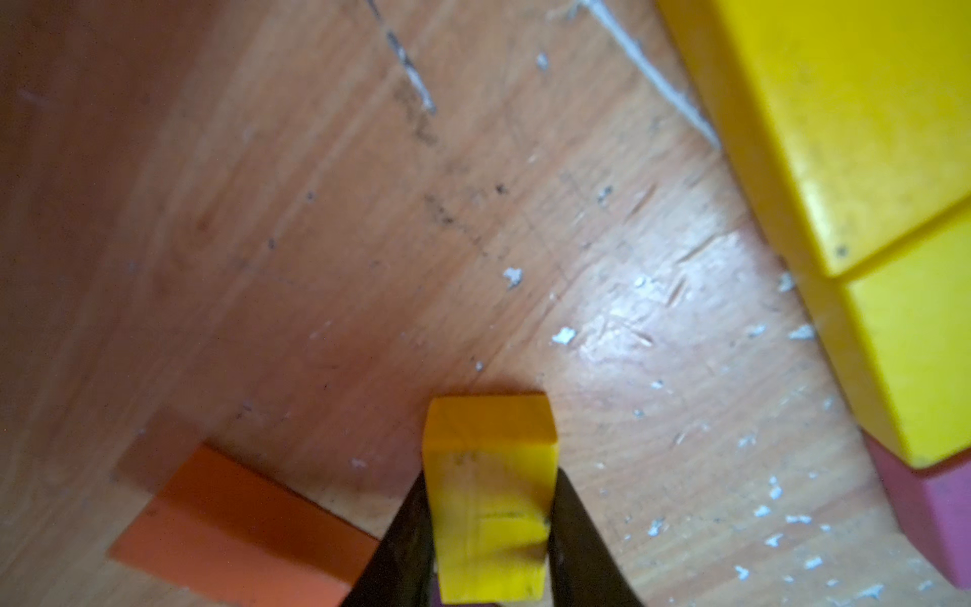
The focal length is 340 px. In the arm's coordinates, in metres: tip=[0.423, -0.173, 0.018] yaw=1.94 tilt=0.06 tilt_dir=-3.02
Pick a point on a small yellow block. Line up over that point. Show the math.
Small yellow block: at (491, 451)
Spot straight below the gripper: (491, 485)
Error right in the image ≈ 0.000 m
Error up in the image ≈ 0.027 m
Image right, in the arm's axes = (cos(yaw), sin(yaw)) = (cos(1.94), sin(1.94)) = (-0.361, 0.933)
Image up, in the arm's axes = (-sin(yaw), cos(yaw)) = (-0.933, -0.361)
Move = error right * image right + error up * image up = 0.000 * (-0.361, 0.933) + 0.027 * (-0.933, -0.361) = (-0.025, -0.010) m
Target = tip + move = (0.423, -0.173) + (-0.025, -0.010) = (0.398, -0.183) m
Length of the move = sqrt((-0.025)^2 + (-0.010)^2) = 0.027 m
Lined up before the move (within 0.02 m)? 0.027 >= 0.02, so no
